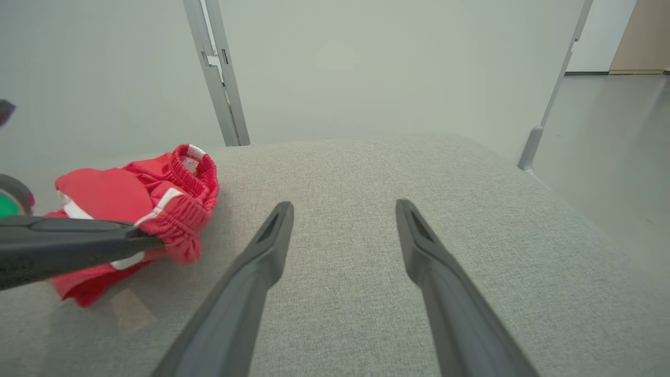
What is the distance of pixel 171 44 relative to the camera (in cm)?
62.5

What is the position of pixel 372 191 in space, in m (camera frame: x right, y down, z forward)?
(0.048, 0.005, 0.324)

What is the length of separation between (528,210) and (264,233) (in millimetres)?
321

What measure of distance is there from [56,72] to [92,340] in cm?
80.4

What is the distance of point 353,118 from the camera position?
0.776m

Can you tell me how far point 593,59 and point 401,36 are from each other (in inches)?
149.74

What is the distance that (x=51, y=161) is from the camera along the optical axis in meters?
0.746

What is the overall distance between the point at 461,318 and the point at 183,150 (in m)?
0.307

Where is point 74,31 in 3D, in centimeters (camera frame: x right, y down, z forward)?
(-62.7, -37.7, 58.3)

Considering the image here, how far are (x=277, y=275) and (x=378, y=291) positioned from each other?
150 mm

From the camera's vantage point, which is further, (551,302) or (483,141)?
(483,141)

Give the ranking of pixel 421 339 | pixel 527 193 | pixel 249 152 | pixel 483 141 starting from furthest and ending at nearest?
pixel 483 141, pixel 249 152, pixel 527 193, pixel 421 339

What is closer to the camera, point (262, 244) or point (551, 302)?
point (262, 244)

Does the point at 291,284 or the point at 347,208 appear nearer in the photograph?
the point at 291,284

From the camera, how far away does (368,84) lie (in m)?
0.725

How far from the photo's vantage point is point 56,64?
0.615 m

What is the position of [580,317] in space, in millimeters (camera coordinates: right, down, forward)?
(193, 102, 194)

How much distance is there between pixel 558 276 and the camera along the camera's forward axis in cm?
22.2

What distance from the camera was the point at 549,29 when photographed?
684mm

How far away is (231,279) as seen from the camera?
0.071 m

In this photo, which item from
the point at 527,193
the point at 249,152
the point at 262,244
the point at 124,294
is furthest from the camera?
the point at 249,152

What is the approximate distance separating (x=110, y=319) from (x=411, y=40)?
0.782 m

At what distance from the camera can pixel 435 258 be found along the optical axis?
7.7cm
